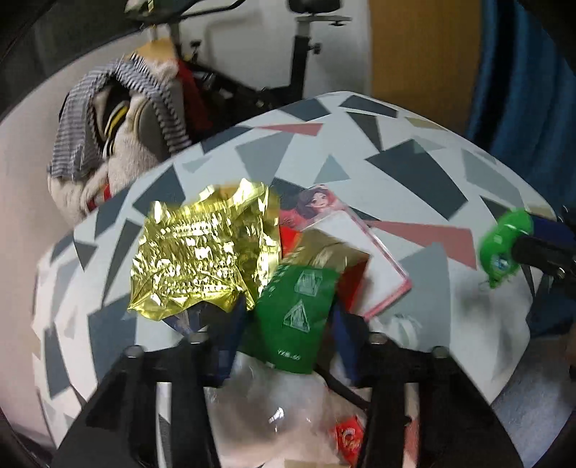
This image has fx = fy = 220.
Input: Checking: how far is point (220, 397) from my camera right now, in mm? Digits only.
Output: 93
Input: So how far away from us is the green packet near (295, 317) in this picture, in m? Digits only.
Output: 0.11
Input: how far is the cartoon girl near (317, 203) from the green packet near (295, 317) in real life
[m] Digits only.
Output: 0.15
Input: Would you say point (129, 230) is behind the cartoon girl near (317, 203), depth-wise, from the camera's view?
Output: Yes
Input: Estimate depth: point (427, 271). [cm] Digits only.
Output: 18
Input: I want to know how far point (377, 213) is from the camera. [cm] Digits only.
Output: 23
